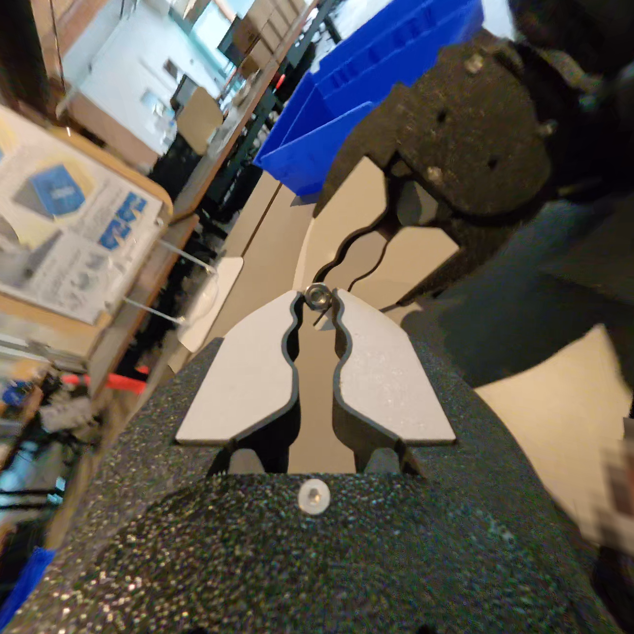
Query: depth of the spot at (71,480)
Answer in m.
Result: ~3.544 m.
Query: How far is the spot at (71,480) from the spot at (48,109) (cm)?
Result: ~569.2 cm.
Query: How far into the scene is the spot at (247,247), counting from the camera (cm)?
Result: ~61.1 cm.
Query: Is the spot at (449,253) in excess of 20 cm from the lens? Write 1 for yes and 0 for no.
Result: 0
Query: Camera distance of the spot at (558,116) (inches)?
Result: ~4.1 in.
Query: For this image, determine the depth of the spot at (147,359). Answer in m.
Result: ~3.497 m.
